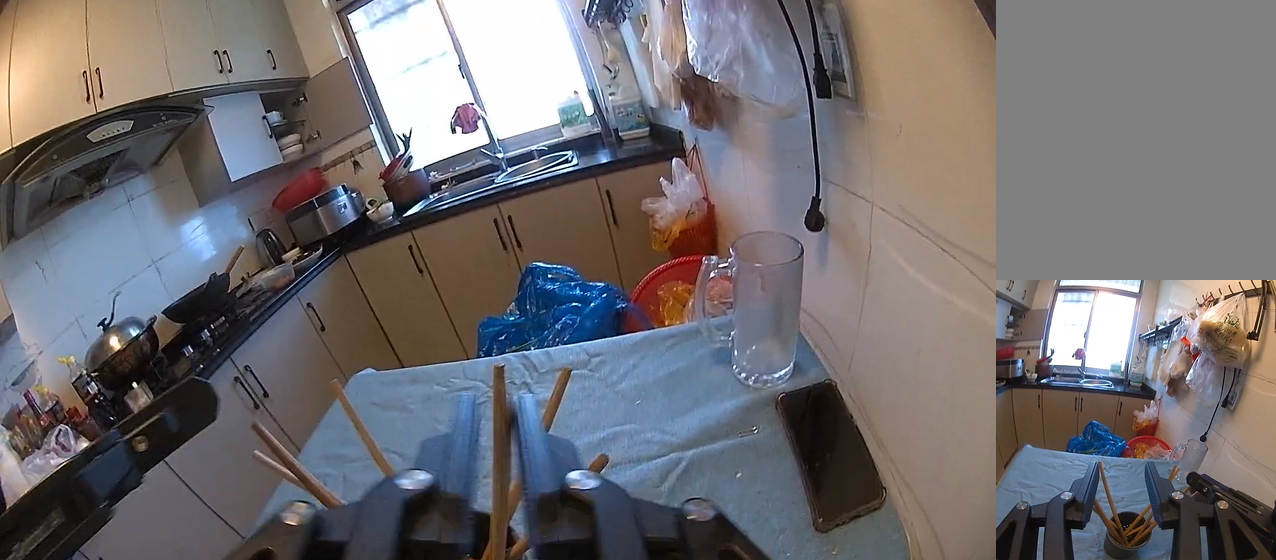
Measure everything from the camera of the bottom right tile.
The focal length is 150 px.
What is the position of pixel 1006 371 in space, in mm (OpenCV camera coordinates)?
(-1191, -475, 1004)

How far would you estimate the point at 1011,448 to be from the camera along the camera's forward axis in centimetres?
119.5

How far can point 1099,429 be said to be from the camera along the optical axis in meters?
0.924

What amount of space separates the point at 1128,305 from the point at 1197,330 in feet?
5.383

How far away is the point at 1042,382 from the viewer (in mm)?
1277

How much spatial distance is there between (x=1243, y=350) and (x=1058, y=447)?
5.536 ft

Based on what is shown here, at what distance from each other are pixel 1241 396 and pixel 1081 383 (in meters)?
1.356

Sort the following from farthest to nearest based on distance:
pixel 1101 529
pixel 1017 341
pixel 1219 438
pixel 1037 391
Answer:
pixel 1017 341 > pixel 1037 391 > pixel 1219 438 > pixel 1101 529

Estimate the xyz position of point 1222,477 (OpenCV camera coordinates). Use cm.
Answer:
(39.0, 24.8, 57.3)

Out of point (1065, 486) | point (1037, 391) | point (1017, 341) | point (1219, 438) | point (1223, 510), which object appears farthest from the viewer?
point (1017, 341)

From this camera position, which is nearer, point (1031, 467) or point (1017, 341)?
point (1031, 467)

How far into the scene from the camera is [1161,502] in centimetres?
7.7

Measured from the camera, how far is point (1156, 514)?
7.4 cm

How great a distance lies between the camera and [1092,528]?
0.939ft

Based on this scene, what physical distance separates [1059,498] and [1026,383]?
1.545 m

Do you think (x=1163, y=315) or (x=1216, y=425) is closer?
(x=1216, y=425)

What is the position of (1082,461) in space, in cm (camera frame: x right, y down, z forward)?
(-19.1, 14.7, 51.3)

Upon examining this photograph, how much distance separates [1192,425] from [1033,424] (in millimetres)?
1422

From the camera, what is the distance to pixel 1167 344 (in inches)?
47.68

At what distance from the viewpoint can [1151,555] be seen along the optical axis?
0.814ft

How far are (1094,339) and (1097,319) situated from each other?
28.1 cm

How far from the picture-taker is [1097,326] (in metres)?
1.638

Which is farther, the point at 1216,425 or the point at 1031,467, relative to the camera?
the point at 1216,425
